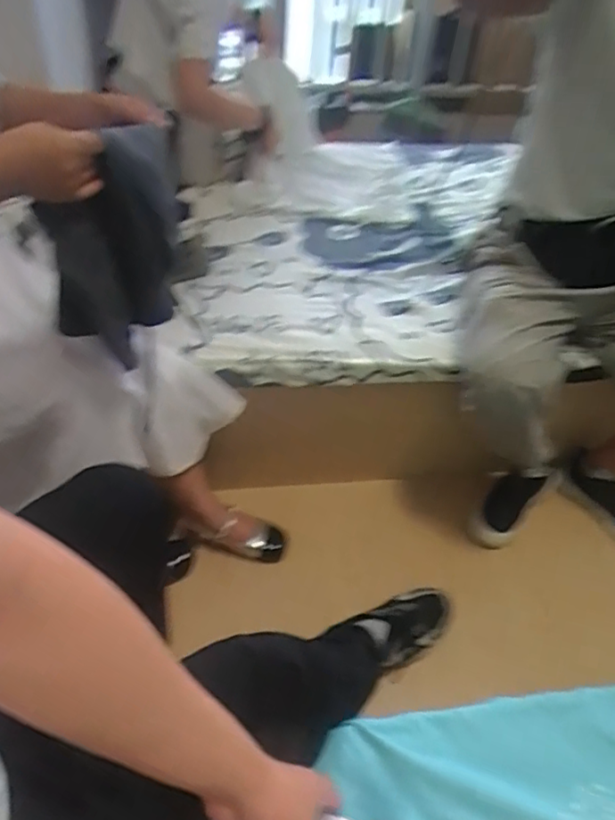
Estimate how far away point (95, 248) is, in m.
0.71
